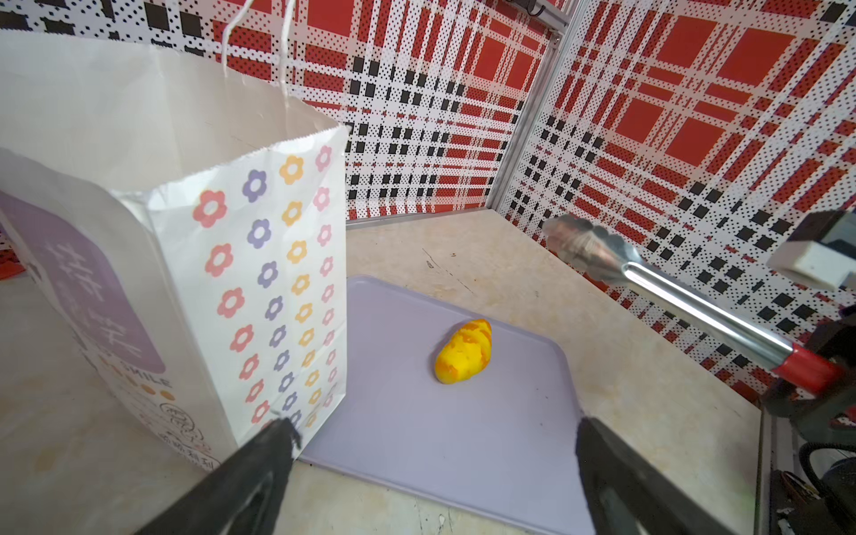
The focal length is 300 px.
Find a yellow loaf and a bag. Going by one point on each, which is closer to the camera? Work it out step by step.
Yellow loaf: at (465, 355), depth ≈ 40.3 cm
Bag: at (141, 264), depth ≈ 10.6 cm
Comparison: 10.6 < 40.3
Answer: bag
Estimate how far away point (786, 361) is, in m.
0.21
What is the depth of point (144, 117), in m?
0.25
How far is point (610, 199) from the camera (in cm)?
73.5
